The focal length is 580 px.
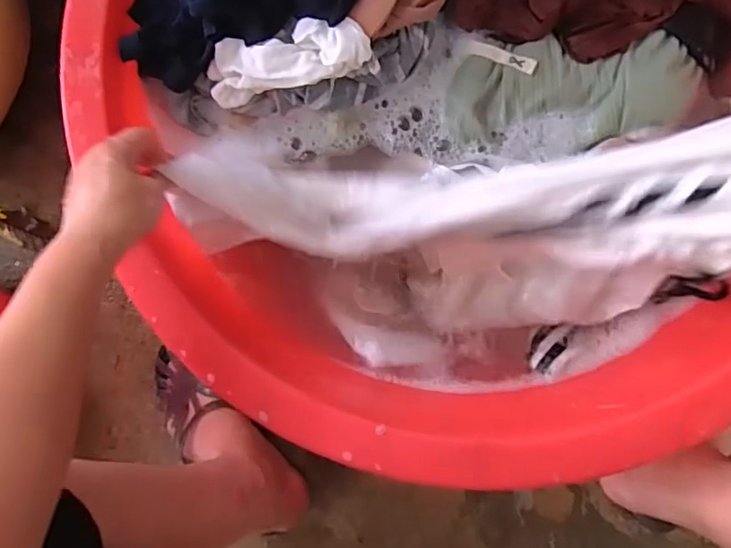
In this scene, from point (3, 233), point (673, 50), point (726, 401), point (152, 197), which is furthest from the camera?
point (3, 233)

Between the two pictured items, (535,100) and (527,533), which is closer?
(535,100)

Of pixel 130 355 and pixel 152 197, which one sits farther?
pixel 130 355

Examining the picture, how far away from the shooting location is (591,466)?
47.3cm

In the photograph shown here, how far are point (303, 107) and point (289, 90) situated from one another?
2.3cm

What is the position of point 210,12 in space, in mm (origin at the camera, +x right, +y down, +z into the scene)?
(-133, -224, 460)

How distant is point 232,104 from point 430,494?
443 millimetres

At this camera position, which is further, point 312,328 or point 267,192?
point 312,328

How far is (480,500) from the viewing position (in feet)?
2.089

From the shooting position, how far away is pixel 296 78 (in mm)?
493

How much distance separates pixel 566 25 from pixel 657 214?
0.816 feet

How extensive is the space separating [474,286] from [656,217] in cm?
19.1

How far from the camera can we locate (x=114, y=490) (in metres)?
0.359

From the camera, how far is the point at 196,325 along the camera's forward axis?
1.565ft

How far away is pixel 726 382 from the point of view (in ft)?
1.540

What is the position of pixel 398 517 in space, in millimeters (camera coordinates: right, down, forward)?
(30, 247, 639)

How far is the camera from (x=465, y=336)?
56.0cm

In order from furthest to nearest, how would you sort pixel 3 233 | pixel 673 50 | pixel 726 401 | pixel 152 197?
pixel 3 233 → pixel 673 50 → pixel 726 401 → pixel 152 197

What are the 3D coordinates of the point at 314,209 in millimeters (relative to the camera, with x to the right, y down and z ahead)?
(-45, -56, 484)

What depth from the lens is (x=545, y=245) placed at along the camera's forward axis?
461 mm

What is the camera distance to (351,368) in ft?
1.800

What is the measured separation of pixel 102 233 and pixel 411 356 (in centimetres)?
31.0

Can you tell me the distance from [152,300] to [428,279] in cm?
25.7
